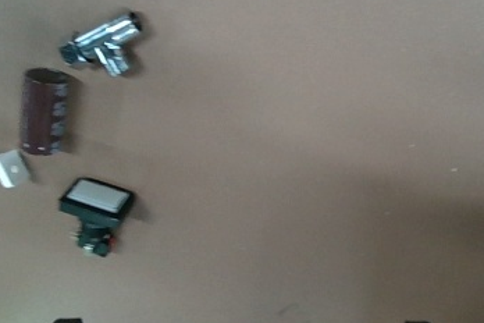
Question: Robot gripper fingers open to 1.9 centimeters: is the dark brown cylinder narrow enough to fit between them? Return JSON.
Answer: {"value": false}

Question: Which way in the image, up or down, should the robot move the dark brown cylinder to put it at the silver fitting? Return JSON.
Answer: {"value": "up"}

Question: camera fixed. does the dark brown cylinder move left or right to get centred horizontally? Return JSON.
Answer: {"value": "right"}

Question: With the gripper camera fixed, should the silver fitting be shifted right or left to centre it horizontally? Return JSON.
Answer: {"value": "right"}

